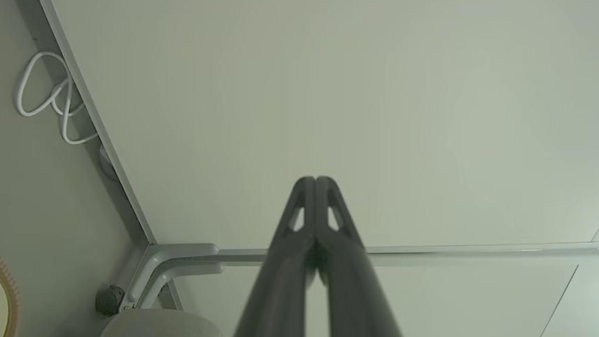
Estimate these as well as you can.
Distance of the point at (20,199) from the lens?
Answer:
about 60.8 centimeters
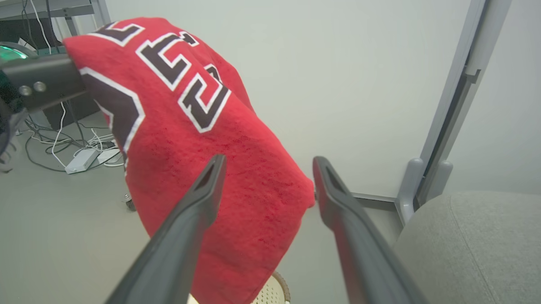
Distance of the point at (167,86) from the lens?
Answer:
about 11.4 centimeters
